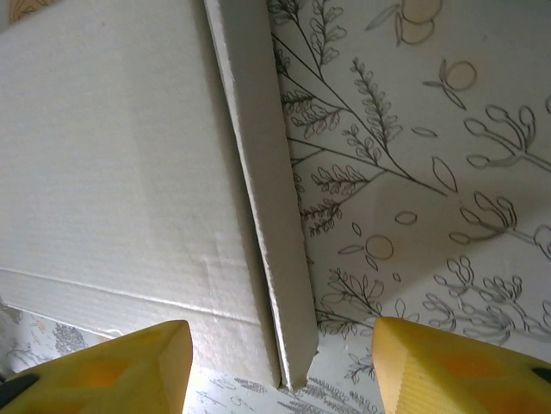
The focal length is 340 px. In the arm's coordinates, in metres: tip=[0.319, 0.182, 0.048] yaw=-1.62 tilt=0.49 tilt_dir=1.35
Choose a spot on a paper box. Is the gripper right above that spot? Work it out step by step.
Paper box: pixel (148, 202)
Spot straight below the gripper: (327, 271)
Offset right in the picture ~ -0.051 m
Offset up in the picture ~ 0.031 m
Picture right, in the arm's axes = (cos(yaw), sin(yaw)) = (cos(-1.62), sin(-1.62)) = (-0.049, -0.999)
Picture up, in the arm's axes = (-sin(yaw), cos(yaw)) = (0.999, -0.049)
Move = offset right * picture right + offset up * picture up = -0.051 * (-0.049, -0.999) + 0.031 * (0.999, -0.049) = (0.033, 0.049) m
New position = tip + move = (0.319, 0.182) + (0.033, 0.049) = (0.352, 0.231) m
Distance to move = sqrt(0.033**2 + 0.049**2) = 0.059 m
Lined up (within 0.02 m)? 0.059 >= 0.02, so no
